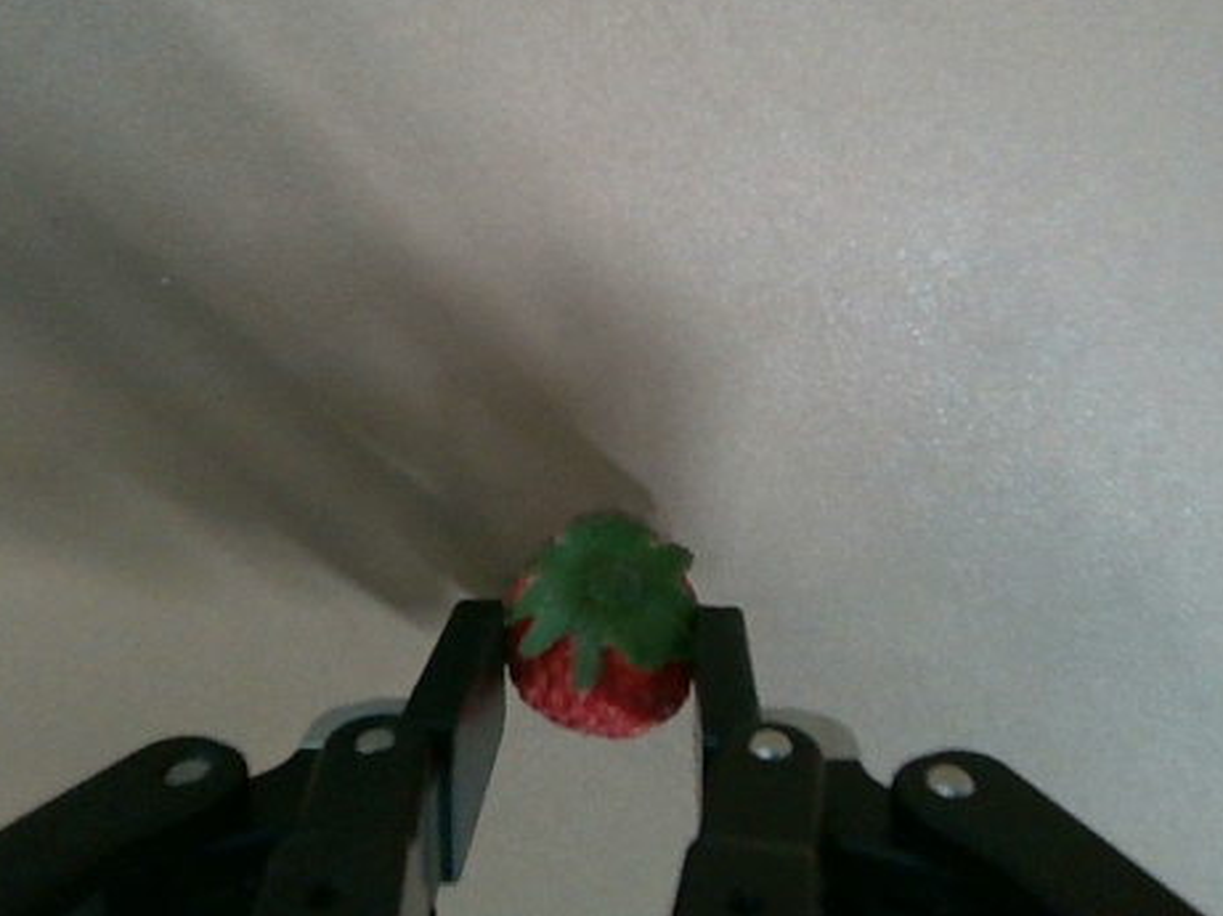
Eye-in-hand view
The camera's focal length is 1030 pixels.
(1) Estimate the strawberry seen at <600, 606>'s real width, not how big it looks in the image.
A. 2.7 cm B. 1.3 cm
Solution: A.
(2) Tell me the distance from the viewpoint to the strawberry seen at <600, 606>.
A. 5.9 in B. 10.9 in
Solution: A.
